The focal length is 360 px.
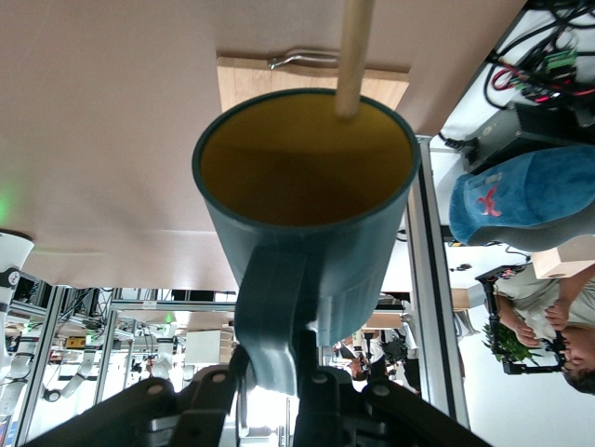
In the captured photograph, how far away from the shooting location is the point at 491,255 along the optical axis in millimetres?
1215

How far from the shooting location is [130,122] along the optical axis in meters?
0.55

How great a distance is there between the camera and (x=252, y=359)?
0.428ft

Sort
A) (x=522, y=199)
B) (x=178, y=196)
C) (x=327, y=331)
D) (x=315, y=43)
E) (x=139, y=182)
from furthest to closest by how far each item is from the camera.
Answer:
(x=178, y=196) > (x=139, y=182) > (x=522, y=199) > (x=315, y=43) > (x=327, y=331)

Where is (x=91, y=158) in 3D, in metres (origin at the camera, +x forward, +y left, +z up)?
(0.638, 0.372, 0.122)

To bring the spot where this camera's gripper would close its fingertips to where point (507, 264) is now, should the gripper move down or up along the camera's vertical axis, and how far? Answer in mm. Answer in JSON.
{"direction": "down", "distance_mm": 75}

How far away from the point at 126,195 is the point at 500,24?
0.72 m

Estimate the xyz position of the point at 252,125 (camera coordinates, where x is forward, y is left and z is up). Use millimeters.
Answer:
(177, 24, 50)

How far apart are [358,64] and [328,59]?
0.32 meters

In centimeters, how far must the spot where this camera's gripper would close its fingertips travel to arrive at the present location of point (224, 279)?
137.4

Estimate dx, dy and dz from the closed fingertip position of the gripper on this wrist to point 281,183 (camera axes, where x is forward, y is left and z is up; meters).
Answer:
(0.036, 0.000, 0.086)

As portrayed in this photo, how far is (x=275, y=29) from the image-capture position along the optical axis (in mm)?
398

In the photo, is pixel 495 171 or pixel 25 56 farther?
pixel 495 171

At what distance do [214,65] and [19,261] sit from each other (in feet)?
3.03

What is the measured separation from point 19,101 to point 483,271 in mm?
1481

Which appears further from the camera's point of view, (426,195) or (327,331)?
(426,195)

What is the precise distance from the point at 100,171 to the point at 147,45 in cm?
35.1

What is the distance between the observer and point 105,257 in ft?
3.92

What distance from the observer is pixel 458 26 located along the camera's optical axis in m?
0.40

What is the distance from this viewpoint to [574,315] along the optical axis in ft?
5.15

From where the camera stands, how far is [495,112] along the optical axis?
54.1cm

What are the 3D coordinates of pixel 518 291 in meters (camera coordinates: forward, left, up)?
(1.689, -1.029, -0.304)

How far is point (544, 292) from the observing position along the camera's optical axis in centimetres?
162.0

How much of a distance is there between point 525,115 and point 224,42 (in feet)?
1.38

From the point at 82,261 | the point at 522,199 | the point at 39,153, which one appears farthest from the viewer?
the point at 82,261

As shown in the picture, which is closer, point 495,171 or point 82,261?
point 495,171

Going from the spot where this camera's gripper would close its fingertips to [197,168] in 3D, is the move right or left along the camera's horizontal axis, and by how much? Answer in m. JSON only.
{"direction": "left", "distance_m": 0.031}
